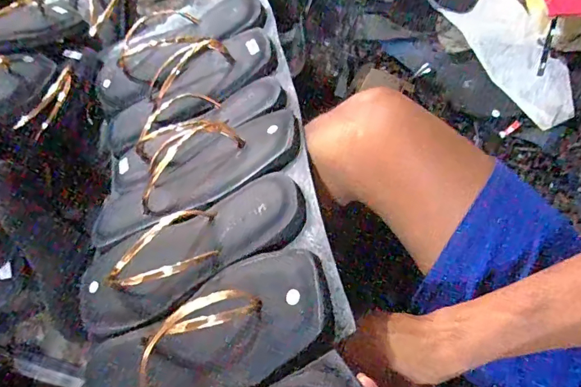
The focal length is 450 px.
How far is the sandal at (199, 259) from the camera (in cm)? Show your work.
Edges: (80, 317), (301, 191)
True span: about 23.8 cm
Span in the image = sqrt((301 - 80)^2 + (317 - 191)^2) = 254 px
Distance from the camera = focal length * true span / span in the image = 450 * 23.8 / 254 = 42.2 cm
